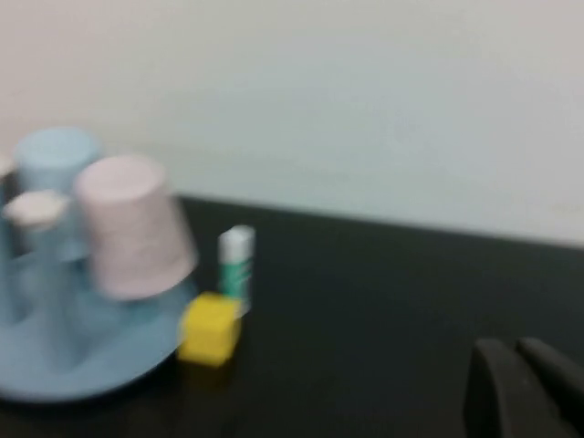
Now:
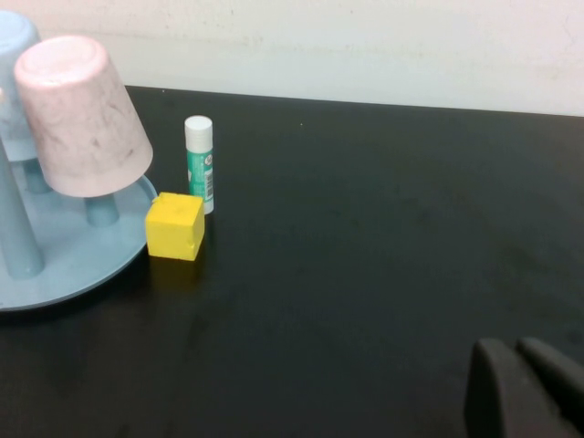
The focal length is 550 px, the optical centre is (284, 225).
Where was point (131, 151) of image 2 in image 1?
[175, 258]
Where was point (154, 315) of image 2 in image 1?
[182, 416]
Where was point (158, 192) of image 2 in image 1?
[194, 296]
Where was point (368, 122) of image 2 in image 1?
[394, 235]
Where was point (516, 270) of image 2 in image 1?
hidden
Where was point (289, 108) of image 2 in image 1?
[320, 218]
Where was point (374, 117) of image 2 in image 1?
[400, 230]
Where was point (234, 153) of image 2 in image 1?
[266, 259]
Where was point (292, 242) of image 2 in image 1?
[318, 350]
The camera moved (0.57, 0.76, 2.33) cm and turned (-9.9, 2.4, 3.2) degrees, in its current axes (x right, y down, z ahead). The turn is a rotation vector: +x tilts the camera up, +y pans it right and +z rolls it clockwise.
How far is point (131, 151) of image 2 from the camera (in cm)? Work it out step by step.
In image 1: (175, 258)
Lens distortion: small
With the camera's turn undone = (175, 258) rotated by (9.9, -2.4, -3.2) degrees = (150, 169)
Parallax in x = 150 - 131 = 19 px
Pixels from centre = 150 - 284 = -134 px
Depth = (focal length * move right - pixels from centre * move ahead) / parallax = (550 * 0.57 - (-134) * 2.33) / 19 = (313.5 - (-312.22)) / 19 = 625.72 / 19 = 32.9 cm
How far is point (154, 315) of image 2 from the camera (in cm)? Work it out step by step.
In image 1: (182, 416)
Lens distortion: small
With the camera's turn undone = (182, 416) rotated by (9.9, -2.4, -3.2) degrees = (171, 321)
Parallax in x = 171 - 154 = 17 px
Pixels from centre = 171 - 284 = -113 px
Depth = (focal length * move right - pixels from centre * move ahead) / parallax = (550 * 0.57 - (-113) * 2.33) / 17 = (313.5 - (-263.29)) / 17 = 576.79 / 17 = 33.9 cm
